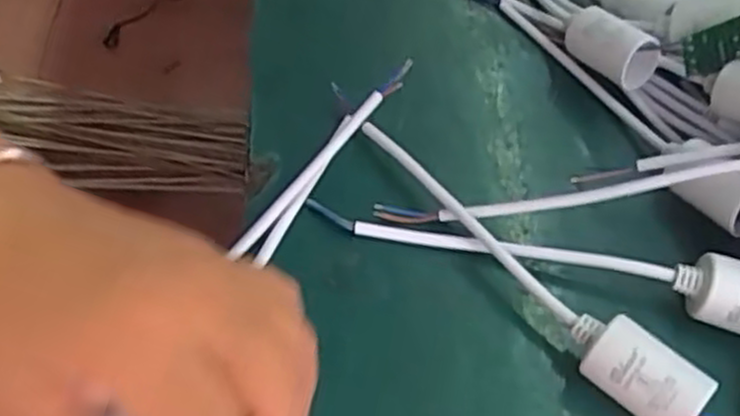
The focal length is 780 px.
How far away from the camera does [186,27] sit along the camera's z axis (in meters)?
1.599

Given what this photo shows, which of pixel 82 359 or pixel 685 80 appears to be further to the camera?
pixel 685 80

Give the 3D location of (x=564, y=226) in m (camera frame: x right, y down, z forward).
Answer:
(0.090, 0.009, 0.360)

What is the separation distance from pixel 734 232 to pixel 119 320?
0.860 ft

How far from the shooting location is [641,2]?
41.7cm

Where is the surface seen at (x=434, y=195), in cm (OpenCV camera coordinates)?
(2.9, -0.6, 34.6)

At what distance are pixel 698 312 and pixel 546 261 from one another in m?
0.064

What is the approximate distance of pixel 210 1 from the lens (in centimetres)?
157.0

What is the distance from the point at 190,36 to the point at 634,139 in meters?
1.344

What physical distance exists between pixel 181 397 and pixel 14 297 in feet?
0.169

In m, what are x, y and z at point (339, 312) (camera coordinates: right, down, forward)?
(-0.012, 0.042, 0.319)

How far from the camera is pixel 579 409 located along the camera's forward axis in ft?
0.984

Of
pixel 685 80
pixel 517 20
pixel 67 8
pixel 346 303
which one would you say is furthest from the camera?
pixel 67 8

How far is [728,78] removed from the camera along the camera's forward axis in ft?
1.153

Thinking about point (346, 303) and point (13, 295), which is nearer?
point (13, 295)

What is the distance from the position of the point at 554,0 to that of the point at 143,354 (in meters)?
0.329

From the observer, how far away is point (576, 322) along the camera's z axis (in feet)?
0.996

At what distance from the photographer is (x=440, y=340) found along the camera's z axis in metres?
0.314

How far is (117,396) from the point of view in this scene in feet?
0.670

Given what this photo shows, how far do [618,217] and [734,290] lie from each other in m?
0.062

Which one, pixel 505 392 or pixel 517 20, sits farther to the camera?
pixel 517 20

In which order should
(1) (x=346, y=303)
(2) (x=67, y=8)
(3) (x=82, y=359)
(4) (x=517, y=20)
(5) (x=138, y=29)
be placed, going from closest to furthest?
(3) (x=82, y=359)
(1) (x=346, y=303)
(4) (x=517, y=20)
(5) (x=138, y=29)
(2) (x=67, y=8)

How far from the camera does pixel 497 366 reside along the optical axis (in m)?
0.309
